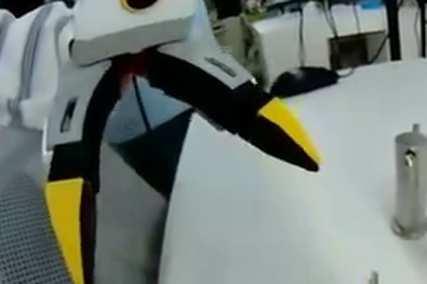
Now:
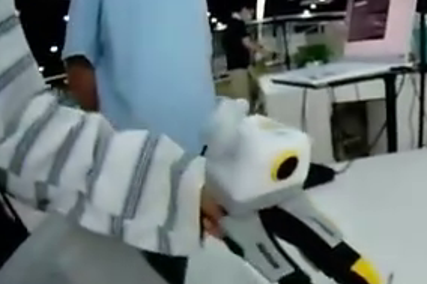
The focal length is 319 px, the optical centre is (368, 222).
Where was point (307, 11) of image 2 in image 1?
out of view
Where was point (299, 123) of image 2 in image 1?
[297, 61]
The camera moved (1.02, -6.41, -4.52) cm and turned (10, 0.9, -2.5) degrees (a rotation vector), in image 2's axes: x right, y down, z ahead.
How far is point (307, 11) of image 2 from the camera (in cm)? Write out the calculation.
Match in image 1: out of view, so can't triangulate
Estimated depth ≈ 453.0 cm
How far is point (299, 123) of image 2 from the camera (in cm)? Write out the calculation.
Match in image 1: (297, 61)
Lens distortion: too large to triangulate
Estimated depth ≈ 198.0 cm
